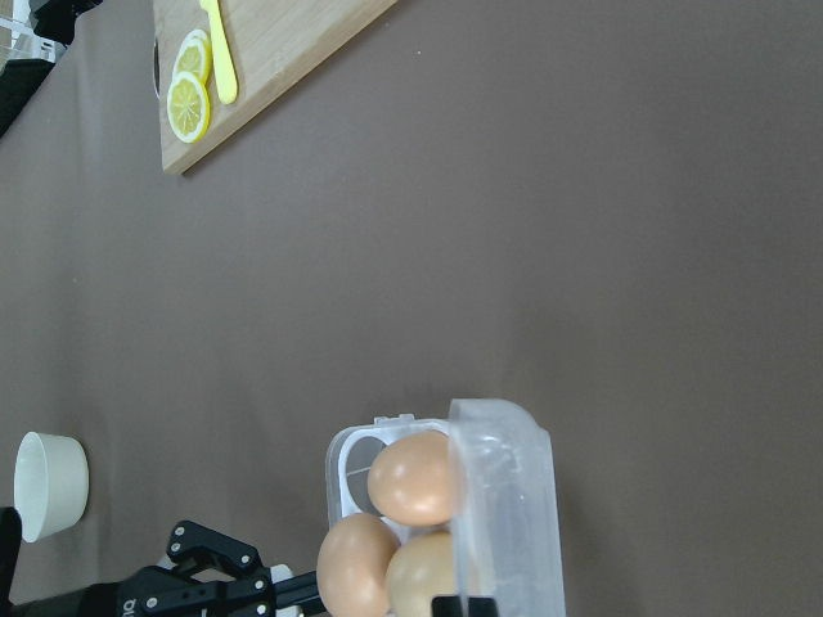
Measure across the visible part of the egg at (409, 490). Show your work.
True size: about 3.8 cm
Edges: (406, 437), (411, 524)
Size in the image = sqrt((411 - 406)^2 + (524 - 437)^2) = 87 px
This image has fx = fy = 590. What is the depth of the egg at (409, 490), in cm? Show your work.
Depth = focal length * true size / size in the image = 590 * 3.8 / 87 = 25.8 cm
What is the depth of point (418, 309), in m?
0.35
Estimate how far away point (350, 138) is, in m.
0.40
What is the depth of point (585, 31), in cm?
28.7
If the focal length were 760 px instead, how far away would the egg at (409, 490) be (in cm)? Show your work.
Depth = focal length * true size / size in the image = 760 * 3.8 / 87 = 33.2 cm
